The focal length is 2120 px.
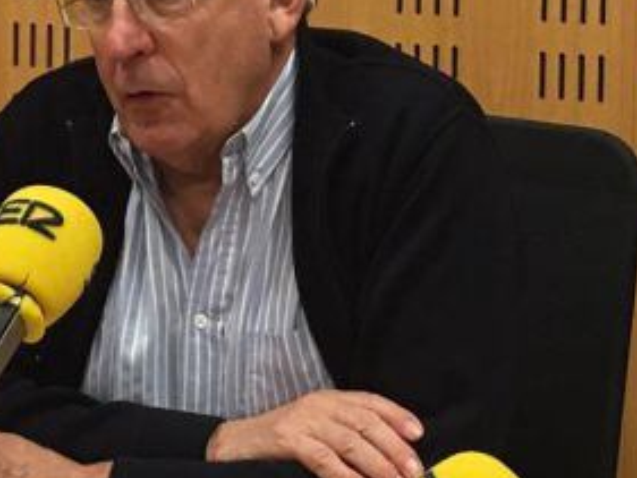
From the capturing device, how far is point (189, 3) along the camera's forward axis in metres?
2.52

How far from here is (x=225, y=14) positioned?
100 inches

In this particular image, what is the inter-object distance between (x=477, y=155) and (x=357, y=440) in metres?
0.47

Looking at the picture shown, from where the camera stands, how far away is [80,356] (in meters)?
2.57

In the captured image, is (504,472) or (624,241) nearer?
(504,472)

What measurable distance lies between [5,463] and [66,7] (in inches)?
23.8

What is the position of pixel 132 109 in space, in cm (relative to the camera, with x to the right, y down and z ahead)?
(-22, -16, 255)

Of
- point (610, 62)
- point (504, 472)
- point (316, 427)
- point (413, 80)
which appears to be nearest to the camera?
point (504, 472)

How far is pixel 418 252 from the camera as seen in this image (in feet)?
8.12

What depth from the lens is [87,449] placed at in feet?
7.62

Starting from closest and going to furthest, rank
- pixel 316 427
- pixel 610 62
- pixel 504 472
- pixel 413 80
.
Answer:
pixel 504 472 < pixel 316 427 < pixel 413 80 < pixel 610 62

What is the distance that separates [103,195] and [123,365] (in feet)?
0.73

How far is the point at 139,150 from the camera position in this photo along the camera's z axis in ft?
8.65

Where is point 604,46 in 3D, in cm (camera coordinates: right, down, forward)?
(46, -31, 342)

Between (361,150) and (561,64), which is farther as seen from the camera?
(561,64)

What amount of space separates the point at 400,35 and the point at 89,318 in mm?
1097

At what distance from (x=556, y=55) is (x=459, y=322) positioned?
1.10 metres

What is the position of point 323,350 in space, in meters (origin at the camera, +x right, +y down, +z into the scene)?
(0.01, 0.13, 2.54)

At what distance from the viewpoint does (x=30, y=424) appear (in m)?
2.38

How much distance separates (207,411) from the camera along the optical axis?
2.57 metres

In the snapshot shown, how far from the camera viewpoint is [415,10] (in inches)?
137

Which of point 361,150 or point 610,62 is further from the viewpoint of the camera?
point 610,62

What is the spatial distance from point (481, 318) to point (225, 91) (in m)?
0.42
